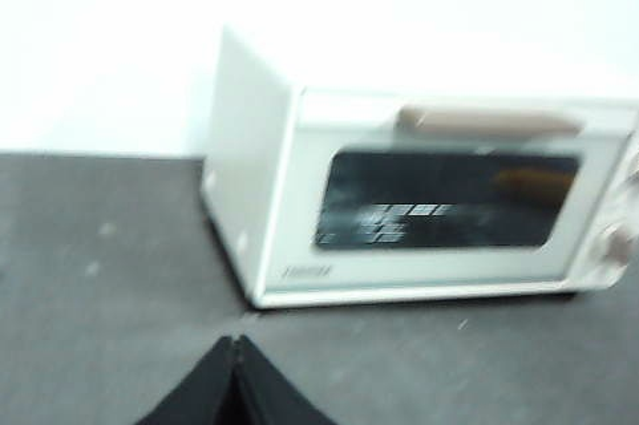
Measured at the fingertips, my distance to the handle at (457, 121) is 34.5 cm.
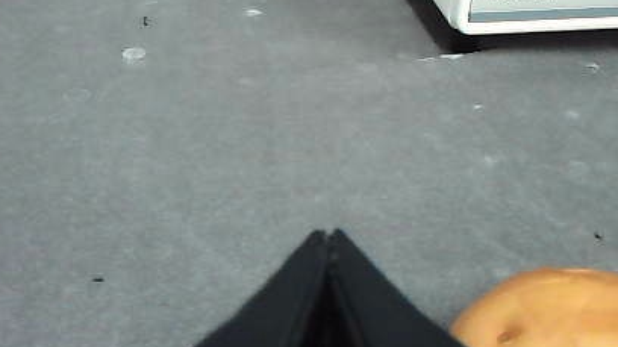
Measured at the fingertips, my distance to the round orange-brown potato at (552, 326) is 9.9 cm.
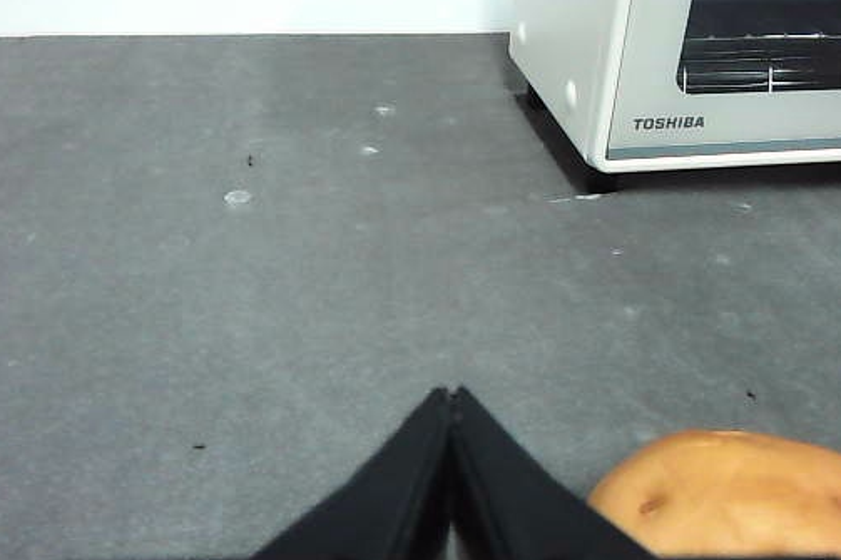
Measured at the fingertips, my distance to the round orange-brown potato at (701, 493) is 9.9 cm.
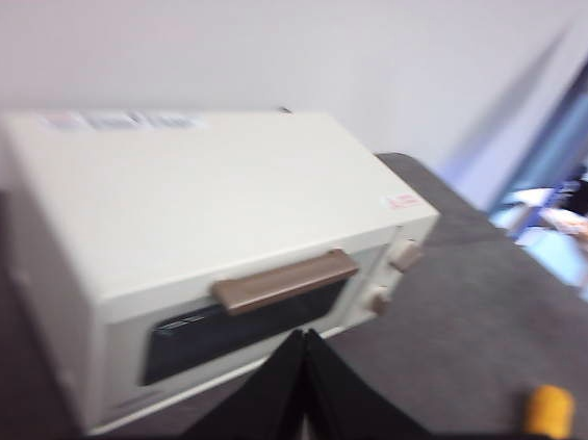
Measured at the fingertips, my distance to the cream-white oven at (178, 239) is 24.3 cm.
